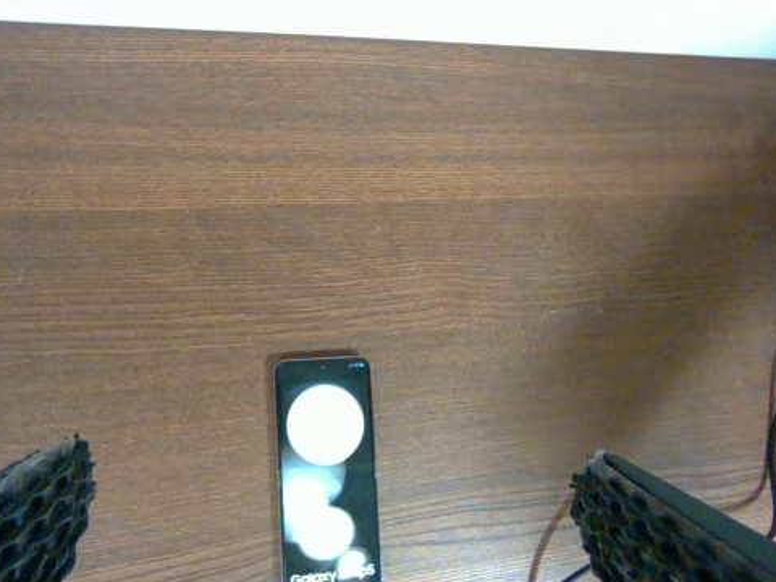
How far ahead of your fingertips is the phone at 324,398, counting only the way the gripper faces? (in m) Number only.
0.239
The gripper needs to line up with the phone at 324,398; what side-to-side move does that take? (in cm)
left by 1.5
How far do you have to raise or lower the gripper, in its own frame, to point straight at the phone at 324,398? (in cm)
down by 16.6
